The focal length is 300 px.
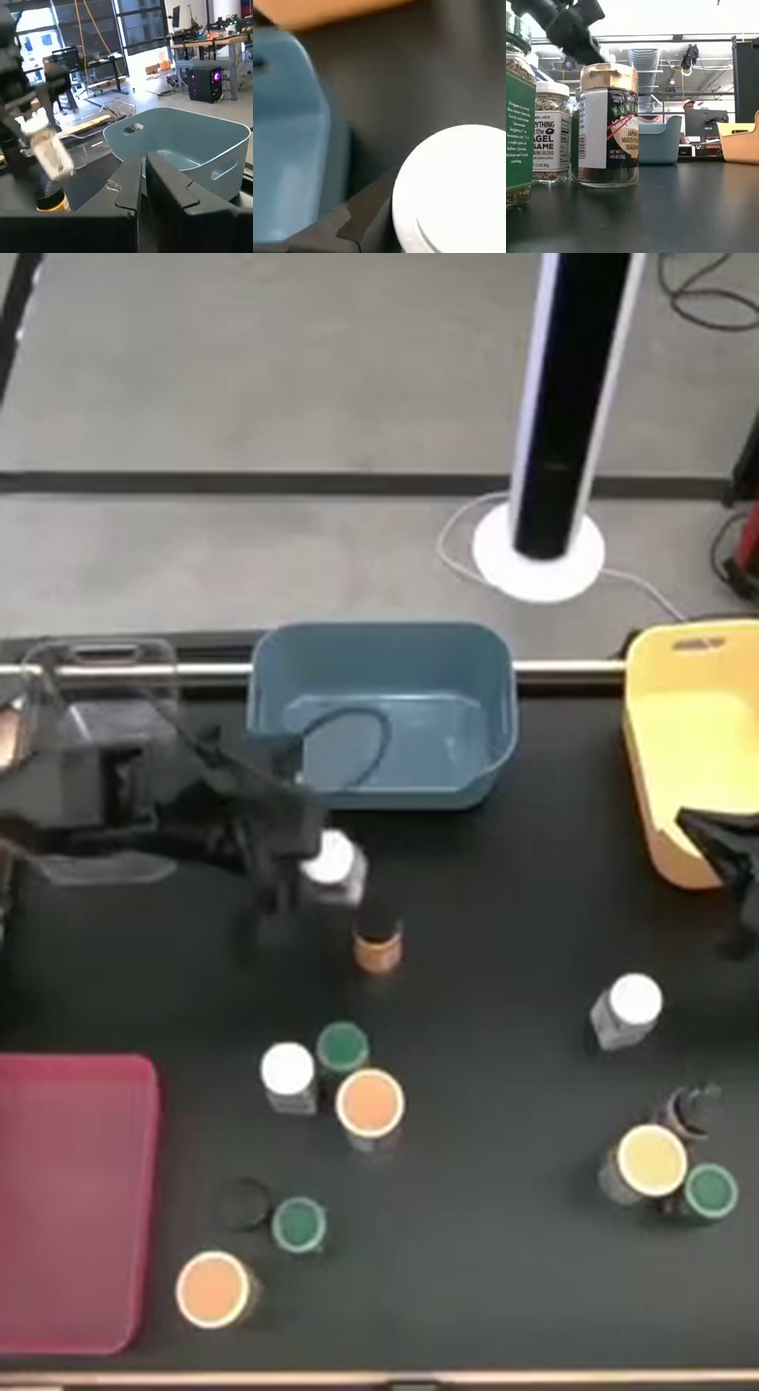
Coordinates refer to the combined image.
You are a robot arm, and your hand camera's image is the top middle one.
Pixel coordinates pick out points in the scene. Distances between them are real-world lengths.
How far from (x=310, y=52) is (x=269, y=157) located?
6.31 inches

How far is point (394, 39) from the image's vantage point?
412 millimetres

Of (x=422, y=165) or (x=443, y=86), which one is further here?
(x=443, y=86)

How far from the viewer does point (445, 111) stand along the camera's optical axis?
333 millimetres

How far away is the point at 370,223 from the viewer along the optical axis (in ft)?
0.229

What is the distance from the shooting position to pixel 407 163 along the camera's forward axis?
0.280 ft

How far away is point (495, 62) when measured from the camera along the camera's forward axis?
0.339 metres

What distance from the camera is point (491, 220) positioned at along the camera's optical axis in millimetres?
70

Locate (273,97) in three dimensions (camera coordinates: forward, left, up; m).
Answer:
(0.364, 0.114, 0.032)

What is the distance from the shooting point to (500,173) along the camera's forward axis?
0.074 meters

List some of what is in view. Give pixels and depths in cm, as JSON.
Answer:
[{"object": "white lid", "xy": [405, 213], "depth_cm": 7.9}, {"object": "white-lidded spice jar", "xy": [476, 204], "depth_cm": 7.3}]

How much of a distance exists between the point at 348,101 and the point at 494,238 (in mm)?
332

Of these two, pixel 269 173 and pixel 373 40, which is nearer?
pixel 269 173

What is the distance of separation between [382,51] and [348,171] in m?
0.166

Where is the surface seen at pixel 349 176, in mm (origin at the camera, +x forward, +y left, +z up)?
(340, 31, -54)

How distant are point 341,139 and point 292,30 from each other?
0.261 meters

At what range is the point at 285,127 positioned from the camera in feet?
1.294

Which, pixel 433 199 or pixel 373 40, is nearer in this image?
pixel 433 199
